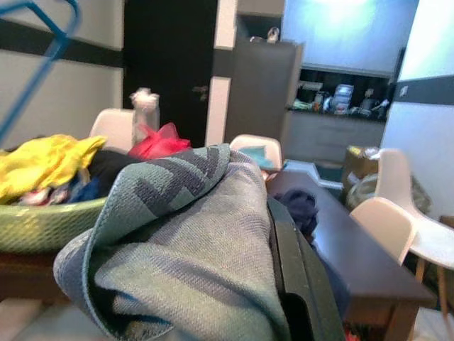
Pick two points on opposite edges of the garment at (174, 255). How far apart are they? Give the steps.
Physical size ≈ 6.2 cm
Edge pixels: (55, 275), (268, 240)
Apparent size = √((268 - 55)² + (275 - 240)²) = 216 px
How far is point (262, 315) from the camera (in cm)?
6.2
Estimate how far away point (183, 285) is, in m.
0.062
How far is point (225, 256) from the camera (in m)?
0.068
